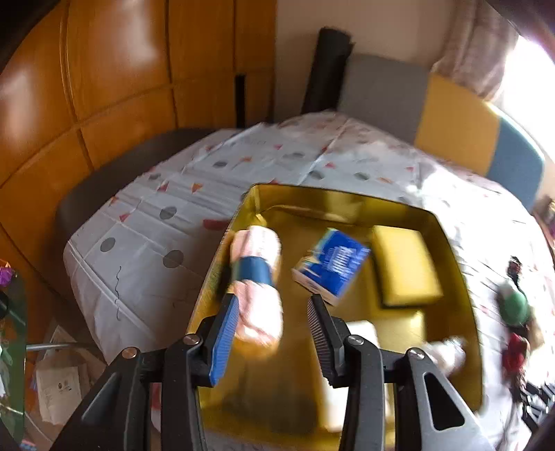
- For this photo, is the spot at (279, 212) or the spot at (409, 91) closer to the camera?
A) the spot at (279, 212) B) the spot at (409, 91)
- A)
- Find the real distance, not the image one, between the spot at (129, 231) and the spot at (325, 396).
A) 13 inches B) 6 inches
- A)
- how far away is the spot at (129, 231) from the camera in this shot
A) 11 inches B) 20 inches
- A)
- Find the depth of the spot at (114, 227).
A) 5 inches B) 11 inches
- B)
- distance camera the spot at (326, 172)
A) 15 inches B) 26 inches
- A)
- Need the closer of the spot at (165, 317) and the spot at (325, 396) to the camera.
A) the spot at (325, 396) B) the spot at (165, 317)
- A)
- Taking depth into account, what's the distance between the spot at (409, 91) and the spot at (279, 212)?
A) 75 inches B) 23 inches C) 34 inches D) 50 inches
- C)
